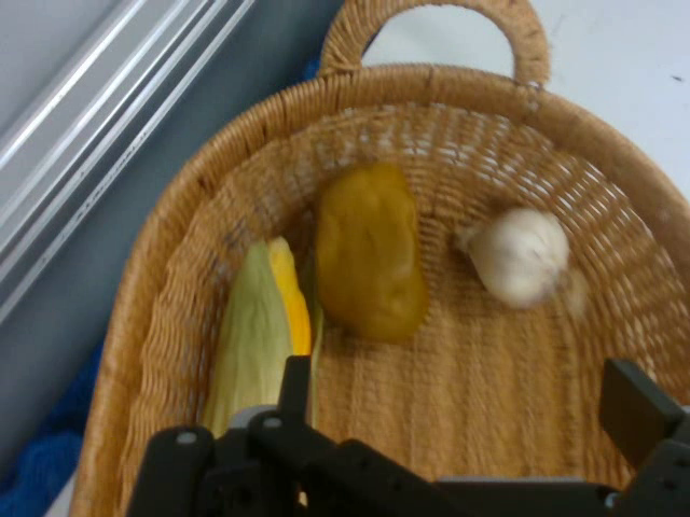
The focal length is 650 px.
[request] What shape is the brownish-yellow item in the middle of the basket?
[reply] A lumpy, rounded oblong
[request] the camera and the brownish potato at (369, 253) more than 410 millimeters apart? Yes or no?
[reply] No.
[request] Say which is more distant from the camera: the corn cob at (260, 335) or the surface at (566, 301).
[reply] The surface at (566, 301).
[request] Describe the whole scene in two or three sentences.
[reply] A woven basket with a looped handle sits on a pale surface, holding a corn cob in its husk, a lumpy brownish-yellow item and a white garlic bulb. Dark gripper parts reach in from the bottom and right edges. A grey metallic edge and some blue material are visible on the left.
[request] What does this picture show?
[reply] It shows a view from above of a wicker basket containing a few vegetable-like items, with a black gripper in front.
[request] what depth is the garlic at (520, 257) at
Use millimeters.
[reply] 315 millimeters.
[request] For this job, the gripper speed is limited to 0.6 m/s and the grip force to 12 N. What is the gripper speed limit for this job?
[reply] The gripper speed limit is 0.6 m/s.
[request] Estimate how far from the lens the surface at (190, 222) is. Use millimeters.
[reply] 311 millimeters.
